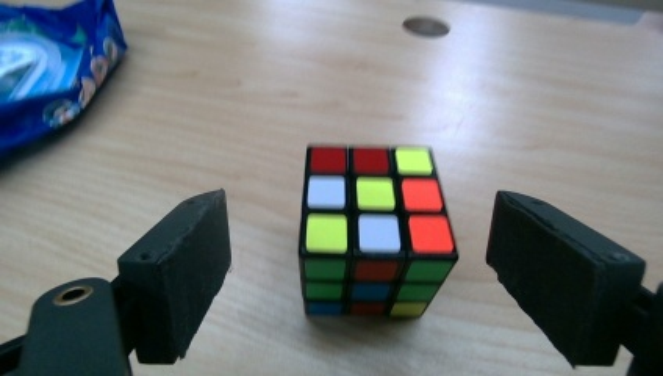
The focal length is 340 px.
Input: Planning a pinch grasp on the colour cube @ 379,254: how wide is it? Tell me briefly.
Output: Looks like 5.5 cm.
